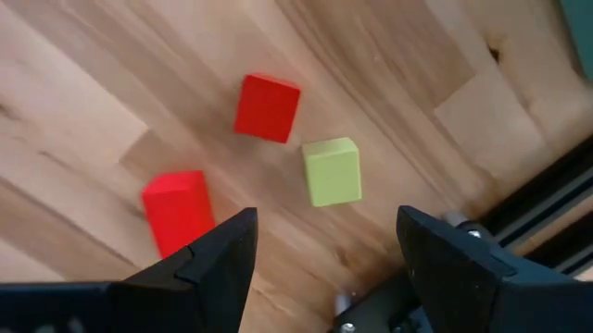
Compared with point x=335, y=103, is point x=175, y=281 closer to the camera? Reply YES or NO.

YES.

At what distance from the camera does the red block seen at x=176, y=212 appear? In mm, please.

166 mm.

What's the distance from my viewpoint to the yellow-green cube seen at x=331, y=171? In mm, please.

162 mm.

Distance of the black frame rail seen at x=547, y=193 relative to the red block seen at x=176, y=212? In mm, please.

230 mm.

Estimate the distance between the camera and point x=400, y=63. In mm, please.

175 mm.

Distance of the red cube seen at x=267, y=109 from the lens? In mm, please.

149 mm.

What's the depth of the black frame rail seen at x=547, y=193 in this frame? In mm, please.

193 mm.

What's the distance from my viewpoint to point x=197, y=58? In mm, please.

168 mm.

